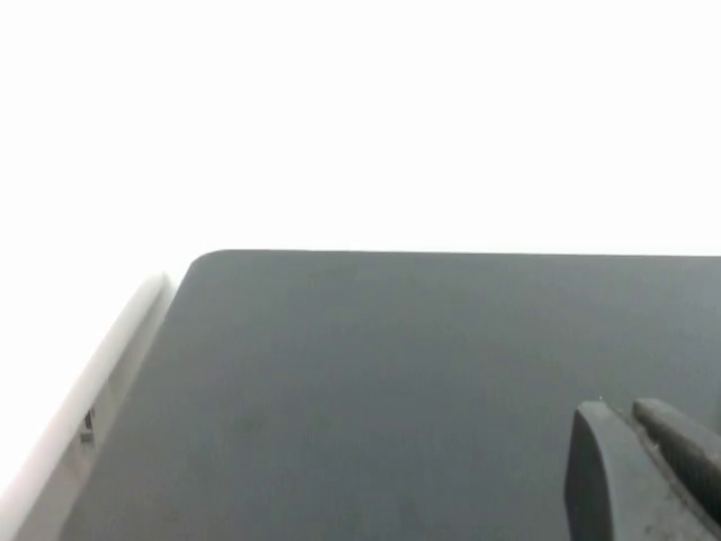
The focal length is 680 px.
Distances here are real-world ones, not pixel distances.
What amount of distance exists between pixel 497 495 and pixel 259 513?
0.12m

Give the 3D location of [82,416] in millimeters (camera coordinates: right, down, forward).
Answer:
(-176, 88, 443)

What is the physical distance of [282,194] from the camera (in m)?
0.58

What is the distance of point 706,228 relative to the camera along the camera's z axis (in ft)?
1.93

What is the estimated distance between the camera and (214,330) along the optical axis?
48.2 centimetres

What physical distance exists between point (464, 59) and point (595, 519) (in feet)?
1.56

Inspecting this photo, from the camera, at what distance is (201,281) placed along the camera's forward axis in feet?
1.79

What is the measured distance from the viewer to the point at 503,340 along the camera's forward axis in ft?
1.54

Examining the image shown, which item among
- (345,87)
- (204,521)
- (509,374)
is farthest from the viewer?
(345,87)

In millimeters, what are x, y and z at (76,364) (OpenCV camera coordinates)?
(-189, 58, 463)

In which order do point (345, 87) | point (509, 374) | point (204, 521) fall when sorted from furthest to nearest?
point (345, 87) → point (509, 374) → point (204, 521)

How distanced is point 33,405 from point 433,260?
1.056 ft

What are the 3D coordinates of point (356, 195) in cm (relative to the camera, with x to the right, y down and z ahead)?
(0.0, -7.2, 57.7)

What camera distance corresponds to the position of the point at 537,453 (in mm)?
371

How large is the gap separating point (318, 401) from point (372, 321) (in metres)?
0.10

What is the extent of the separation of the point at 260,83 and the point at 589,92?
255mm

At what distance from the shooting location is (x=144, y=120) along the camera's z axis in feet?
1.80

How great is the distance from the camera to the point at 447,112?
0.54m

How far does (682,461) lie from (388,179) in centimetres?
49.5

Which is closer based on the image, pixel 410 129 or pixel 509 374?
pixel 509 374

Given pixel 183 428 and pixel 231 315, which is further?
pixel 231 315

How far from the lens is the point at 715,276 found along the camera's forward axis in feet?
1.83
